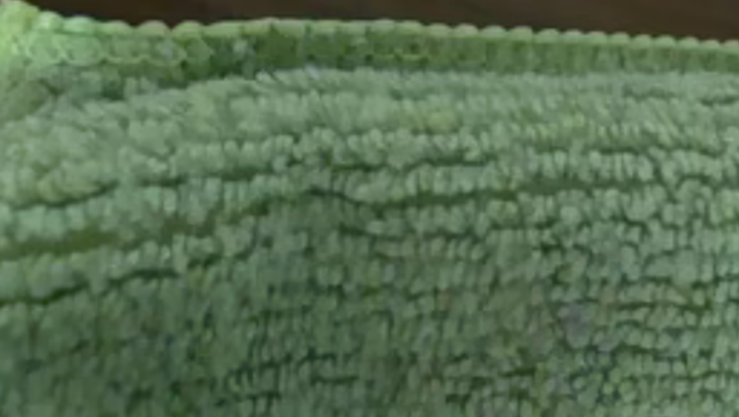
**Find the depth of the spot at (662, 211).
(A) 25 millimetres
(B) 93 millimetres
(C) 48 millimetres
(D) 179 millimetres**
B

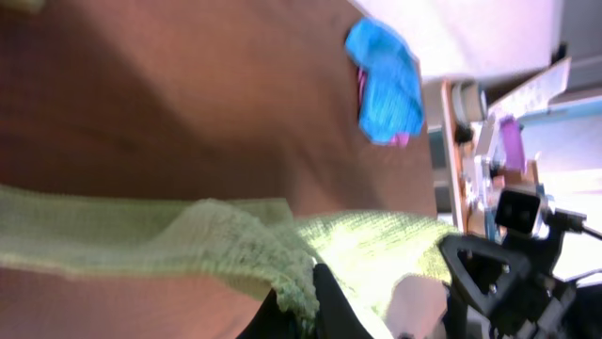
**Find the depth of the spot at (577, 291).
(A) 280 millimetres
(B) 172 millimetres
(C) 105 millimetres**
A

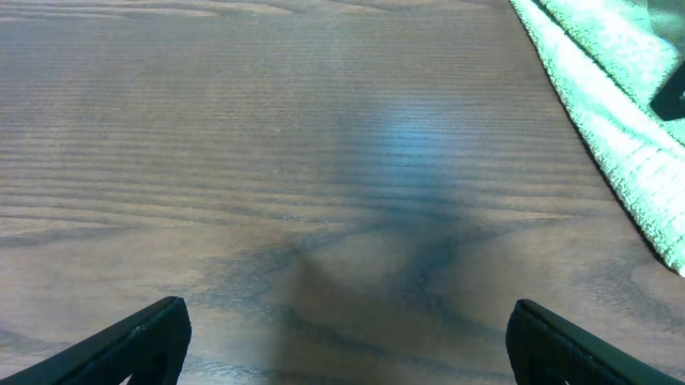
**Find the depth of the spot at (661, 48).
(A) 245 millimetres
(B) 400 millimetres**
A

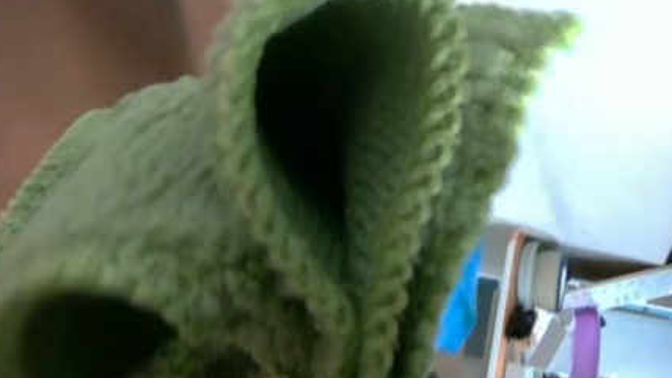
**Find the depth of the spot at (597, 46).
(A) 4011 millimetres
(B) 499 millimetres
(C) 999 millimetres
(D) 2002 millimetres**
B

